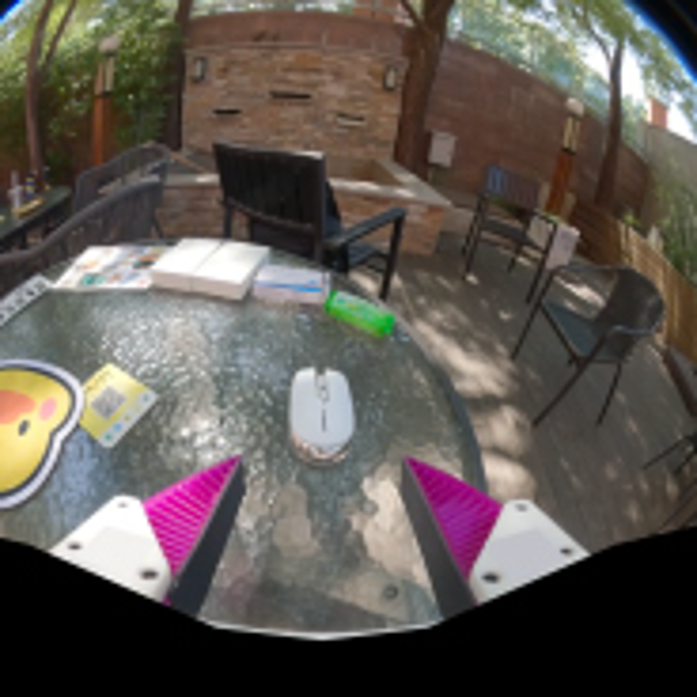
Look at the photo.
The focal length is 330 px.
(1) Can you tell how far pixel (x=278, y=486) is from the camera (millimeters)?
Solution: ~247 millimeters
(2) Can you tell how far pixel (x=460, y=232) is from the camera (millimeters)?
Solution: ~3107 millimeters
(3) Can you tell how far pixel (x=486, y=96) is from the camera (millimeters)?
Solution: ~3178 millimeters
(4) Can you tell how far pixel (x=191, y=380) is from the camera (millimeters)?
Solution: ~310 millimeters
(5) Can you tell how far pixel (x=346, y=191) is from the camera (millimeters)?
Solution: ~2079 millimeters
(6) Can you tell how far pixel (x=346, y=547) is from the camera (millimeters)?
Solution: ~218 millimeters
